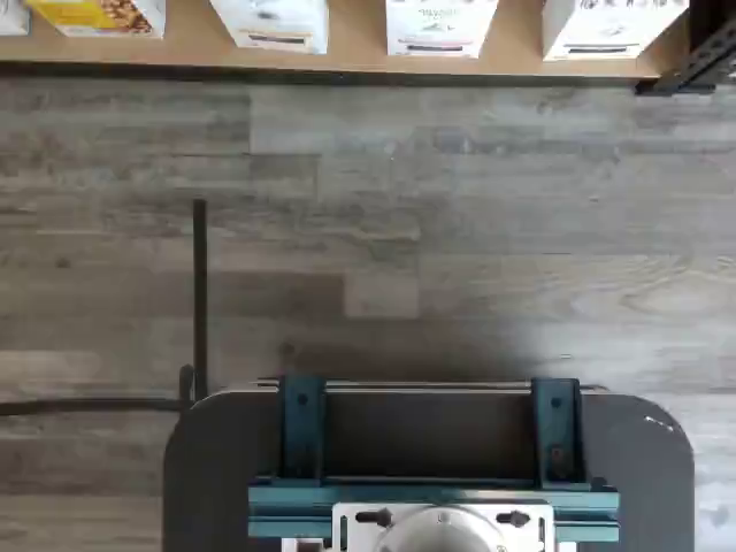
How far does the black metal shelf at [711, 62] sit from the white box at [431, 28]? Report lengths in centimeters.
About 33.2 cm
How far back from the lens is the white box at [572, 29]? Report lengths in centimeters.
About 78.9 cm
